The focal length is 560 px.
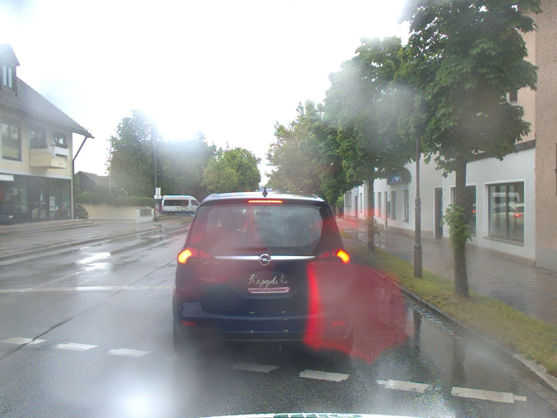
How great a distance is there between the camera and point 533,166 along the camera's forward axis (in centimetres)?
1376

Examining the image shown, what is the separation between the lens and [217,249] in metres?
4.99

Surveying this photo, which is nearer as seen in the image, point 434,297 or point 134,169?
point 434,297

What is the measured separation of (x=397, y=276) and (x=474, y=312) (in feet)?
12.6

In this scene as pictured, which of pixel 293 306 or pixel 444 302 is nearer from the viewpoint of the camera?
pixel 293 306

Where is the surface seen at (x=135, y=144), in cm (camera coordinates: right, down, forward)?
(-1500, -644, 5937)

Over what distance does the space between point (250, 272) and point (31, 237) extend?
24.2 metres

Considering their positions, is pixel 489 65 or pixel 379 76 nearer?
pixel 489 65

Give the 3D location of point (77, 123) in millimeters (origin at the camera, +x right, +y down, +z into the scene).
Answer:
(-14513, -5840, 40747)

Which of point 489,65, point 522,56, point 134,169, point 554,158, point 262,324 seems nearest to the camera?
point 262,324

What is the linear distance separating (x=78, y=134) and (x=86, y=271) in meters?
26.1

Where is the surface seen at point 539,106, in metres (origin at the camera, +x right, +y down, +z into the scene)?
(6.27, -2.35, 13.38)

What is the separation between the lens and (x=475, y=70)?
723 cm

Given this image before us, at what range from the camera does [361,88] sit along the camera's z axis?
15.8 m

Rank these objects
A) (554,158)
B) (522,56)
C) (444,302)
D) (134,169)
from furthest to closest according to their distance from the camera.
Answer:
(134,169) → (554,158) → (444,302) → (522,56)

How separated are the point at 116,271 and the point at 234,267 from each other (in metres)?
9.03

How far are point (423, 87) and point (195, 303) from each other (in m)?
6.16

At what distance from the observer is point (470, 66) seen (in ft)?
23.9

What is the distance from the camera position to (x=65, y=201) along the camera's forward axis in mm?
39382

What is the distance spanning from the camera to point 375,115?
15919 mm

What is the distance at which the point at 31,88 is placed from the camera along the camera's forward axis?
40574 millimetres

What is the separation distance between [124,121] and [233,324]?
57287mm

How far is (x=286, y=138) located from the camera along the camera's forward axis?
56961mm
